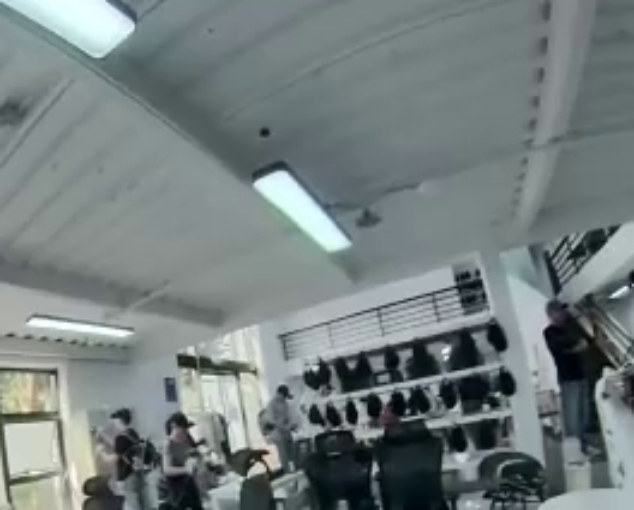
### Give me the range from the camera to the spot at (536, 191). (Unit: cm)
310.0 cm.

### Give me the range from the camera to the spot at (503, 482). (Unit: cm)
230.8 cm.

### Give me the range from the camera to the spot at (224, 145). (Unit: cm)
219.2 cm.

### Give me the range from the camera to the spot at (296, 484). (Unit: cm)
274.9 cm.

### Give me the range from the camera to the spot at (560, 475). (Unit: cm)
298.8 cm.

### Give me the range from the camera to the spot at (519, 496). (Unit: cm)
217.0 cm.

